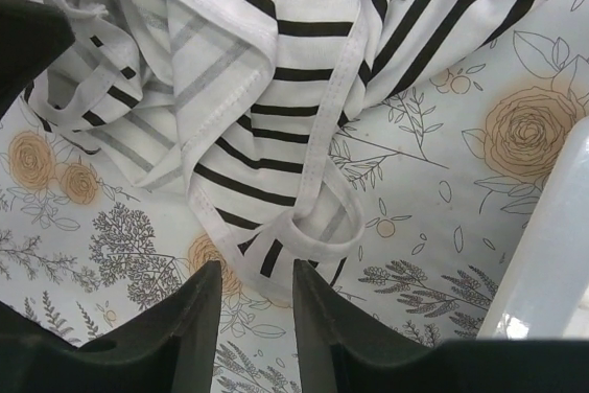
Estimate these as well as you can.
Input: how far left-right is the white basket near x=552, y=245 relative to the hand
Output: 73 mm right to line up with the white basket near x=552, y=245.
